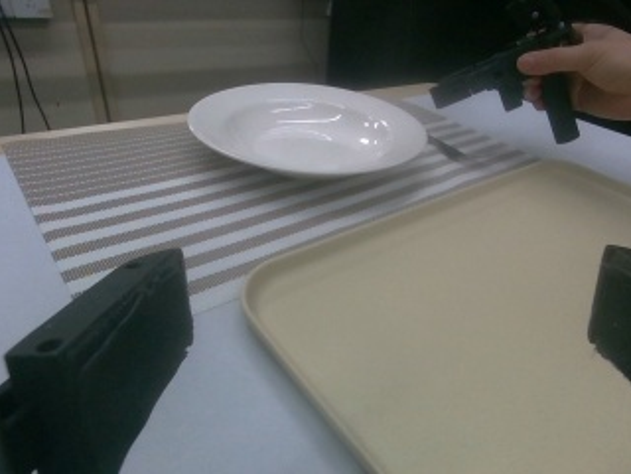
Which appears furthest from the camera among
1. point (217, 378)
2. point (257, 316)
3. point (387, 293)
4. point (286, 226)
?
point (286, 226)

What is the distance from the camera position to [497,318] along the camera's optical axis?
242 mm

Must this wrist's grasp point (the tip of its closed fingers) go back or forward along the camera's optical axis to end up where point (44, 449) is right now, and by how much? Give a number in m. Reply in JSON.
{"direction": "back", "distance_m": 0.051}

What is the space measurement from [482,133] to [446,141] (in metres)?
0.064

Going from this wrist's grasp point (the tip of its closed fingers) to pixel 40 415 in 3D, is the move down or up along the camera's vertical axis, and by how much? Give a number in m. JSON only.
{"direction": "down", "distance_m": 0.017}

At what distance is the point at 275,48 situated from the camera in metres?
1.662

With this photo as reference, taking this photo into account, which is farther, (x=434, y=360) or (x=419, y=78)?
(x=419, y=78)

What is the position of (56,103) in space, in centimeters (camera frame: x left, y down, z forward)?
(77.2, -39.8, 133.2)

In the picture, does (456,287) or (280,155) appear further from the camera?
(280,155)

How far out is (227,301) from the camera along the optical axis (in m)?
0.243

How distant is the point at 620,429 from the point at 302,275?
0.179 m

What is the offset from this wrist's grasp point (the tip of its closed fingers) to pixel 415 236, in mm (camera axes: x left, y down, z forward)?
(-54, -8, 192)

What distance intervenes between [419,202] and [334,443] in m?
0.223

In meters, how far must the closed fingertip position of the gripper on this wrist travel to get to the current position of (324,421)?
0.105

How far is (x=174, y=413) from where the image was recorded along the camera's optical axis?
7.33 inches

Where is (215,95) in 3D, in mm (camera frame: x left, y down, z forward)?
(97, -138, 426)

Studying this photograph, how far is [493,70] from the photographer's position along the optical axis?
15.35 inches

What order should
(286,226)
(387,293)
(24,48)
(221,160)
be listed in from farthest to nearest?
(24,48), (221,160), (286,226), (387,293)

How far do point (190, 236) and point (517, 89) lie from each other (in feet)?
1.083

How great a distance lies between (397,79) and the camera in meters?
1.388

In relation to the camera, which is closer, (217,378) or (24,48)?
(217,378)

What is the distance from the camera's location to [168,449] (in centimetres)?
17.3

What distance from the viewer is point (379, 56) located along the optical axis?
143.1cm

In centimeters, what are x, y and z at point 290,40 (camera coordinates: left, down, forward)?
(9.4, -77.0, 168.8)

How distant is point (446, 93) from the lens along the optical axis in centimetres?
42.8

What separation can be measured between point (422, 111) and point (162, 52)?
1.184 m

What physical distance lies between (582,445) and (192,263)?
0.740 feet
